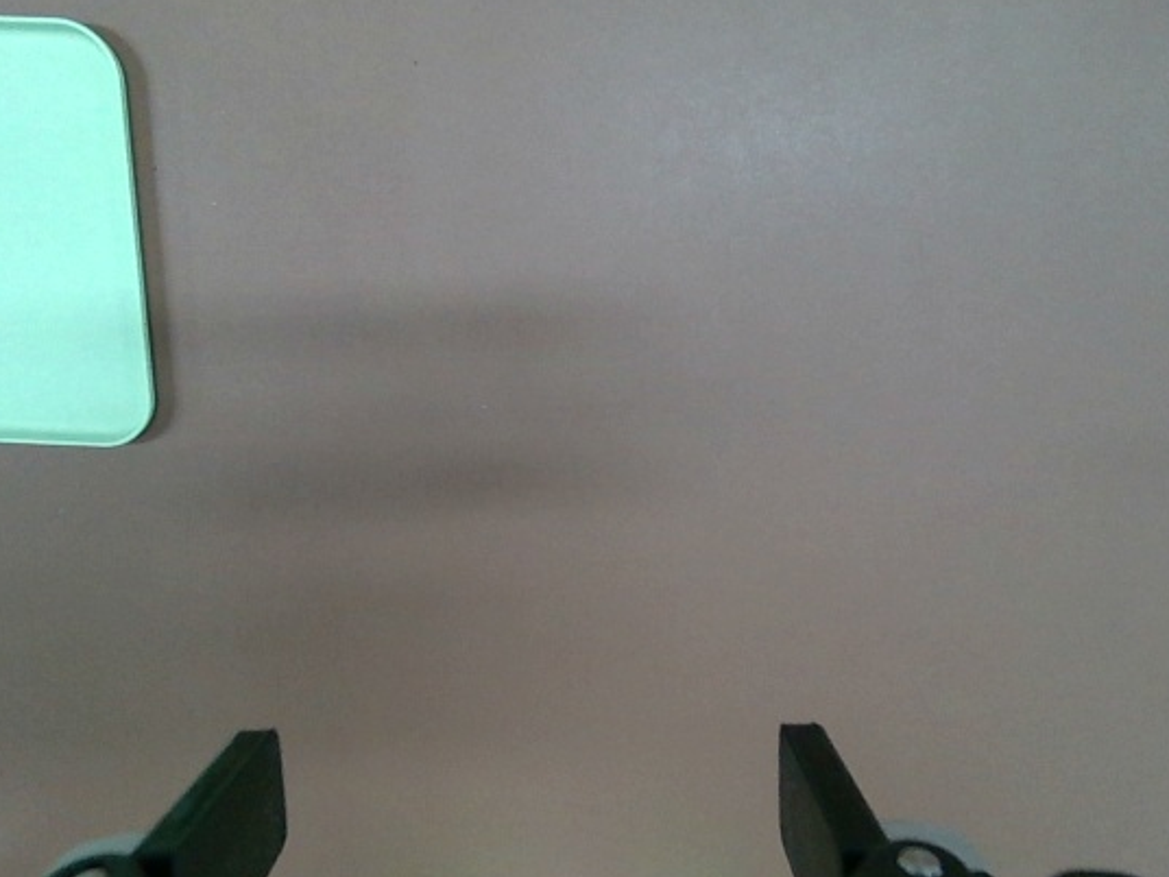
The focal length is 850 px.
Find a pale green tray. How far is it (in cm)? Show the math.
Pixel: (18, 341)
Edge pixels: (19, 18), (19, 441)
Apparent size = 441 - 18 = 423 px
Real size ≈ 27.3 cm
Depth = focal length · real size / apparent size = 850 · 27.3 / 423 = 54.9 cm
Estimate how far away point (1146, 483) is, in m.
0.555
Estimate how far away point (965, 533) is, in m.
0.570
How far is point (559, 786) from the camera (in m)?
0.639
